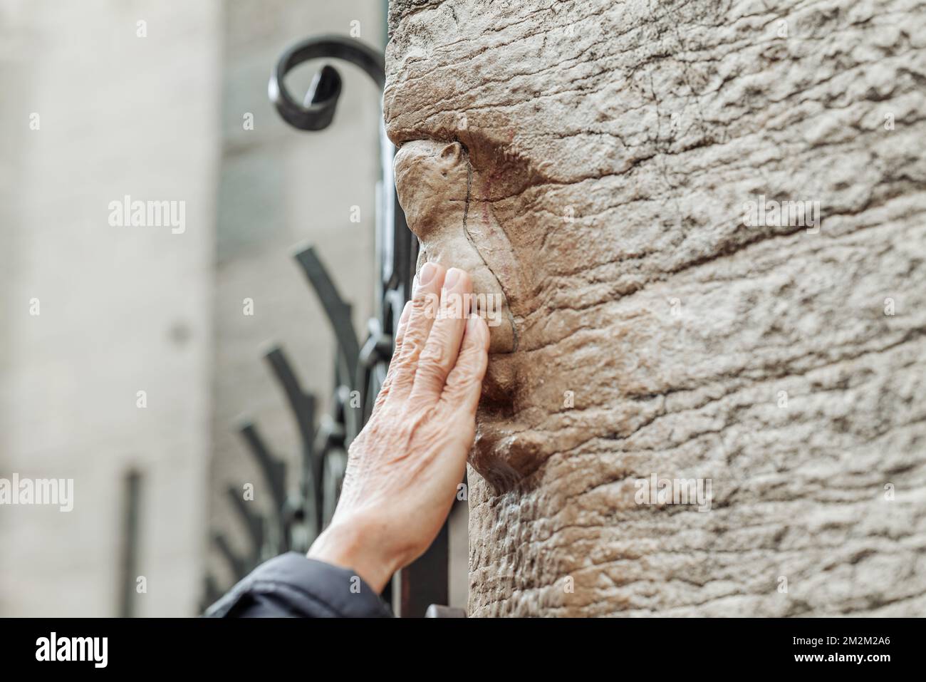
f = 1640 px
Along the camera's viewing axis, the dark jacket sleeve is 94.0 cm out.
